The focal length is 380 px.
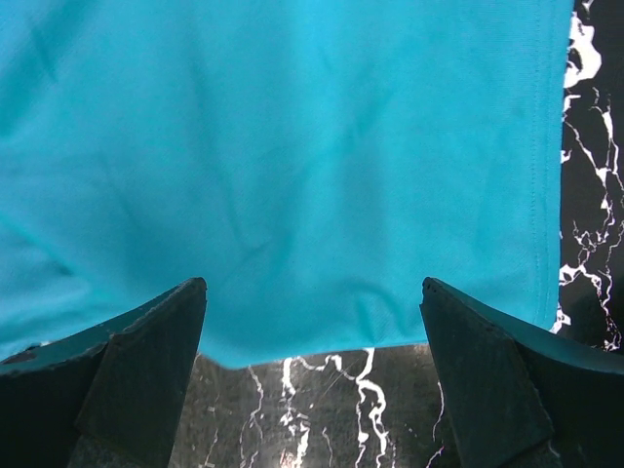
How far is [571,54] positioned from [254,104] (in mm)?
192

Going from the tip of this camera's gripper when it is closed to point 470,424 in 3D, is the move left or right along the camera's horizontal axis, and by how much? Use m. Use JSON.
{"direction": "right", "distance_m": 0.044}

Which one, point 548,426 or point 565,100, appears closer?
point 548,426

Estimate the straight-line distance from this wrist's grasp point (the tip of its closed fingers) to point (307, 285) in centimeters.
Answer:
7.0

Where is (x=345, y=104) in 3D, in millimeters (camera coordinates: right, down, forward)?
(16, -74, 211)

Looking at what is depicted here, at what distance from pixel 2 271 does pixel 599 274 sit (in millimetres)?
358

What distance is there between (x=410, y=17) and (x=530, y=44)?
2.94 inches

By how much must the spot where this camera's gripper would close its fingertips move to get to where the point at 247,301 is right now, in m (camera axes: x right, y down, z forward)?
(-0.035, 0.015, 0.058)

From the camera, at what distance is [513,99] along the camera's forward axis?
0.22 m

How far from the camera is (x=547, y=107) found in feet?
0.75

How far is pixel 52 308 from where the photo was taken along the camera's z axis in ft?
0.66

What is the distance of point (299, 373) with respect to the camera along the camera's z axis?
0.781 feet

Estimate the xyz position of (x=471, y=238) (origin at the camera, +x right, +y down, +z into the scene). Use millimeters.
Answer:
(95, 0, 234)

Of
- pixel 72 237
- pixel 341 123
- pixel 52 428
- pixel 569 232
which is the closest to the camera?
pixel 52 428

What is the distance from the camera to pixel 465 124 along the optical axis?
22.3cm

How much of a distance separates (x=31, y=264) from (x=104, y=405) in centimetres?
15.6

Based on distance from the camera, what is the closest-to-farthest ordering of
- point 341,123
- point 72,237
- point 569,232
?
point 72,237 → point 341,123 → point 569,232

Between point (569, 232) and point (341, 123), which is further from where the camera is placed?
point (569, 232)

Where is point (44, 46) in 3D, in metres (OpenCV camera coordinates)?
(-0.132, -0.093, 0.184)

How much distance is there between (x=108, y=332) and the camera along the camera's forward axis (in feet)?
0.30

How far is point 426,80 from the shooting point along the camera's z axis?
0.707 ft

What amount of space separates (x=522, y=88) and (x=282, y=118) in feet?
0.47

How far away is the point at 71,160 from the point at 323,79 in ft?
0.45

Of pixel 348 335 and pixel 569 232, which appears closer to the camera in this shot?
pixel 348 335

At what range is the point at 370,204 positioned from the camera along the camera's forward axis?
22.2cm

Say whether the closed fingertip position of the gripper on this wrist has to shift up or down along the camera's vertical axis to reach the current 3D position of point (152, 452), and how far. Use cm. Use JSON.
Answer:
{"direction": "down", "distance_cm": 3.8}

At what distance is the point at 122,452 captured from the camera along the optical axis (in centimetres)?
8.6
